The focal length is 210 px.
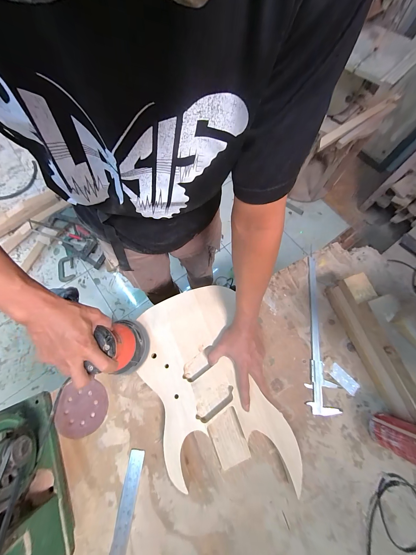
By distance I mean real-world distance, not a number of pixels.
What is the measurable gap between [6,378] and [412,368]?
1.69 m

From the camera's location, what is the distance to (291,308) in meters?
0.57

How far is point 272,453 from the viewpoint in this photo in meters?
0.46

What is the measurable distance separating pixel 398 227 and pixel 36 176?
2542 mm

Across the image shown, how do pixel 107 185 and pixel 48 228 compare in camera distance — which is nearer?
pixel 107 185

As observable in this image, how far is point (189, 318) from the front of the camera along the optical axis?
50.9cm

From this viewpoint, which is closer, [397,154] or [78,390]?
[78,390]

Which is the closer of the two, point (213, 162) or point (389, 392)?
point (213, 162)

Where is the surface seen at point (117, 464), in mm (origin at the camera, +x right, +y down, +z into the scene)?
(-193, 398, 454)

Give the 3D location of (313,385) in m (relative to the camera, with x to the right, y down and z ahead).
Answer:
(0.250, 0.256, 0.505)

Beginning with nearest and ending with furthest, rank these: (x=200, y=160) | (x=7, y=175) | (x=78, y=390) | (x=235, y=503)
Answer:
1. (x=200, y=160)
2. (x=235, y=503)
3. (x=78, y=390)
4. (x=7, y=175)

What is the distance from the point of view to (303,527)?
1.380ft

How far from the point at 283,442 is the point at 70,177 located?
583 millimetres

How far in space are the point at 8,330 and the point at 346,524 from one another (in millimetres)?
1664

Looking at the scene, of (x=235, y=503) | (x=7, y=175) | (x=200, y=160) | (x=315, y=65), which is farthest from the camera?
(x=7, y=175)

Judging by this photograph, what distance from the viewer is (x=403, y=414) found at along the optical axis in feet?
1.49

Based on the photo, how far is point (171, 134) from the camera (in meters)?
0.21

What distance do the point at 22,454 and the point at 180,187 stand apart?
20.17 inches

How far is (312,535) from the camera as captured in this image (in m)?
0.42

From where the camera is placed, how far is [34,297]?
310mm

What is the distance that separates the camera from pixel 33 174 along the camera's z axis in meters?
1.60

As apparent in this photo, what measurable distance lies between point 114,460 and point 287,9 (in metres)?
0.70

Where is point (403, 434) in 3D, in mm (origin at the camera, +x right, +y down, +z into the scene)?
(363, 292, 394)
